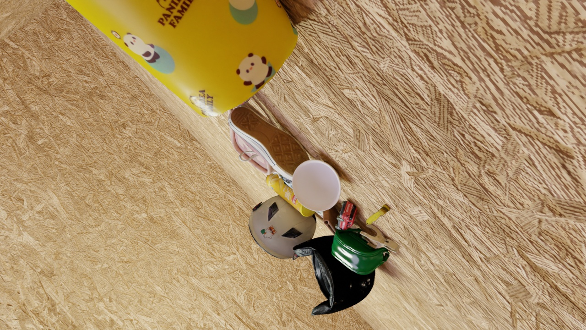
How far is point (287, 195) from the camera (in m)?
1.34
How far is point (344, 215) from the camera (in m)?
1.05
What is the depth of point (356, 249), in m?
1.07
